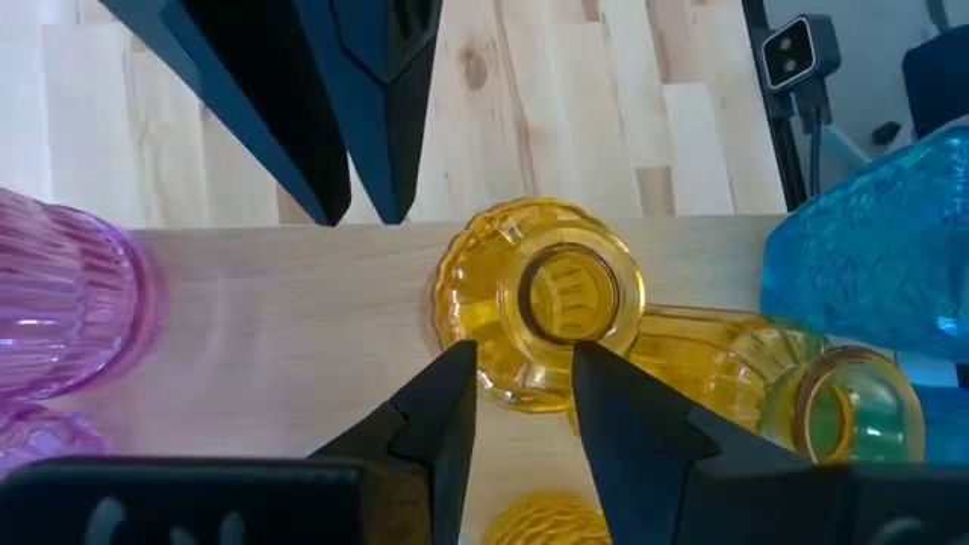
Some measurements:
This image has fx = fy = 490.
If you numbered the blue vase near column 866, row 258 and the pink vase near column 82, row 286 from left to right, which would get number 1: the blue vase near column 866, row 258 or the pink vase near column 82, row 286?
the pink vase
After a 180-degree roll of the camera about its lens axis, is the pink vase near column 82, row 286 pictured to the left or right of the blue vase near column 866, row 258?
right
